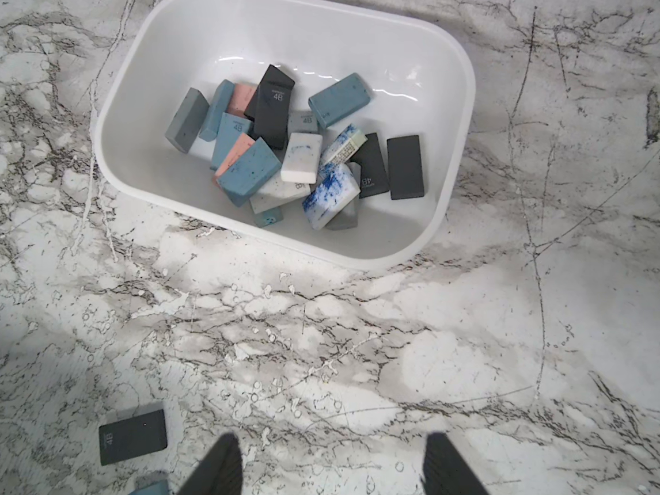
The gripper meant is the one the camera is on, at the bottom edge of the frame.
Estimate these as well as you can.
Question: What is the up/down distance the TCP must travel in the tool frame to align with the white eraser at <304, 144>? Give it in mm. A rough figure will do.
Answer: Jog 18mm up.

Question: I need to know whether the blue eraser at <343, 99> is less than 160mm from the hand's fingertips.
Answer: No.

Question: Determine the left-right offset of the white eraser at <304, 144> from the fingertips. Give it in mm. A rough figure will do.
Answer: 25mm to the left to line up with the white eraser at <304, 144>.

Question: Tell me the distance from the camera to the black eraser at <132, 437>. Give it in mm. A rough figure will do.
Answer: That's 277mm.

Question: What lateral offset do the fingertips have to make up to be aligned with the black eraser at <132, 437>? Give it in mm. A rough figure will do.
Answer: Best guess: 147mm to the left.

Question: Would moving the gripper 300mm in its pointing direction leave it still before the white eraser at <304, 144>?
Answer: No.

